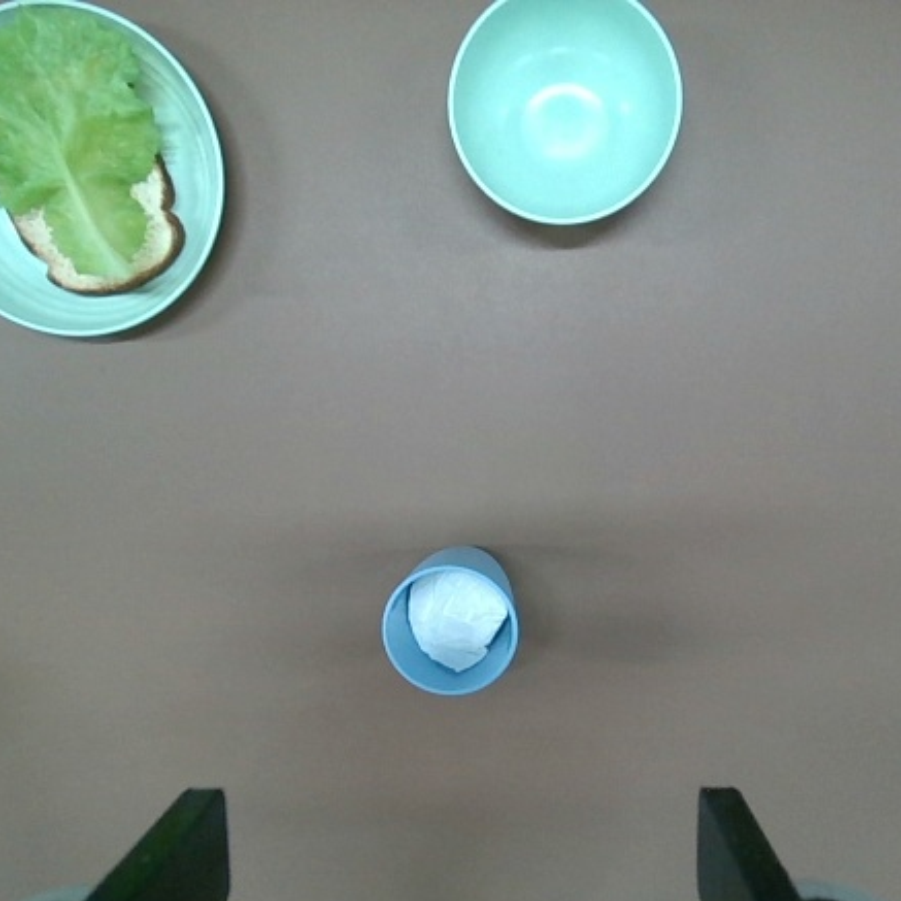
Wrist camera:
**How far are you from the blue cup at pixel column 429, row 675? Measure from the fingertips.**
349 mm

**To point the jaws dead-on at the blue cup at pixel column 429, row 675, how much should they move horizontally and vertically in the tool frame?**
left 45 mm, down 76 mm

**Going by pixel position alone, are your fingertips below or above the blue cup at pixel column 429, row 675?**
below

